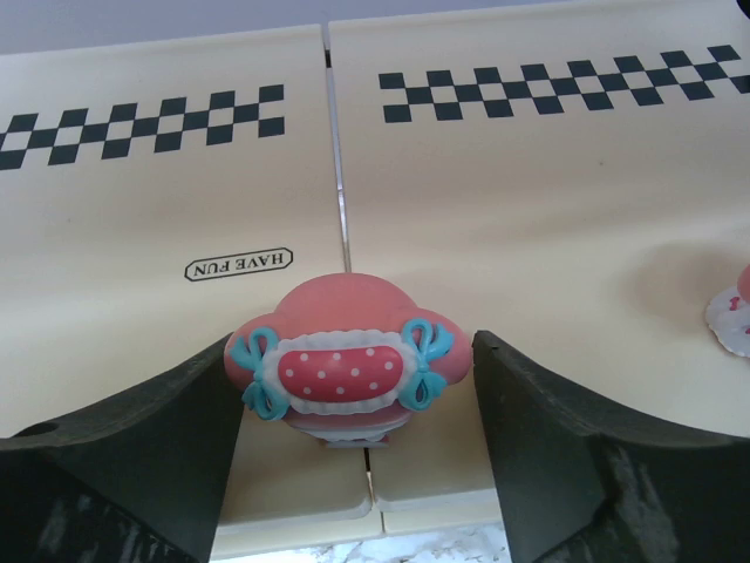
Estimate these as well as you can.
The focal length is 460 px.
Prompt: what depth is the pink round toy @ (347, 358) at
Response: 9.1 centimeters, roughly.

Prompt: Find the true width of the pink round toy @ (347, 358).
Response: Looks like 4.0 centimeters.

